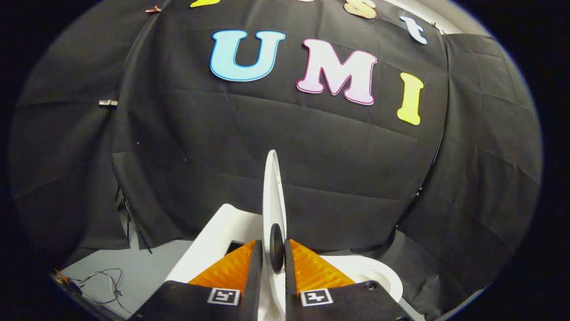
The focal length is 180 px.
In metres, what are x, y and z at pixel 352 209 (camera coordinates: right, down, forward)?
(0.338, 0.275, 0.847)

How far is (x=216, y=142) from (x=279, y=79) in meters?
0.39

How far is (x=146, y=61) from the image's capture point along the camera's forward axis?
22.87 inches

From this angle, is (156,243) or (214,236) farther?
(156,243)

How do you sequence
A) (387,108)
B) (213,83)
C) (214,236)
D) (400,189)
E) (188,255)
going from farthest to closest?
(400,189), (387,108), (213,83), (214,236), (188,255)

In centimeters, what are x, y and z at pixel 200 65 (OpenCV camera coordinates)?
(-35.4, -46.9, 63.0)

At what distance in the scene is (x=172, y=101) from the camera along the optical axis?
65.3 cm

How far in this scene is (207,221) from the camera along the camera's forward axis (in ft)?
2.65

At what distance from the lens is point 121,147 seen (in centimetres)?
62.7

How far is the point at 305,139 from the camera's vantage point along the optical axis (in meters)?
0.74

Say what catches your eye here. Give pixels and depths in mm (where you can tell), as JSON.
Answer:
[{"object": "thin loose cable", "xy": [101, 285]}, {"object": "grey floor", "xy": [148, 270], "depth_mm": 625}, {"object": "toilet lid", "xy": [273, 192]}, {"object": "small dark round bumper", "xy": [277, 246]}, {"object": "white toilet", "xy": [211, 243], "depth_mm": 321}]

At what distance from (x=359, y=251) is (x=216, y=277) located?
128.7 cm

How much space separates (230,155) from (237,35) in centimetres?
61.4

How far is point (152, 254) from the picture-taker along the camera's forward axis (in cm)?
73.1

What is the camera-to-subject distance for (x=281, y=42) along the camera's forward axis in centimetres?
64.1

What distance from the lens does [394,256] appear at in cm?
92.9

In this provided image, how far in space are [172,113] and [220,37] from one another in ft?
1.48

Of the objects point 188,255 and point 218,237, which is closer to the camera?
point 188,255
